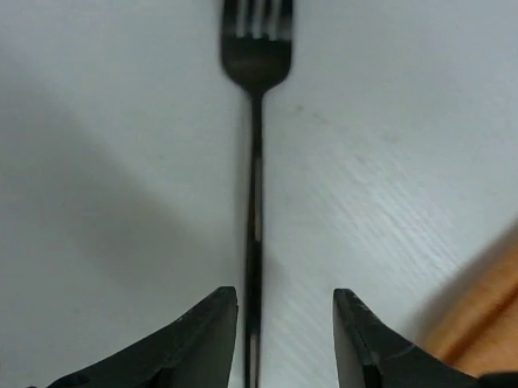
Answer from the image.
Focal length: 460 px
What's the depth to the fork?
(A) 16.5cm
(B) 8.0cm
(A) 16.5cm
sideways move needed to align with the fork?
left by 1.3cm
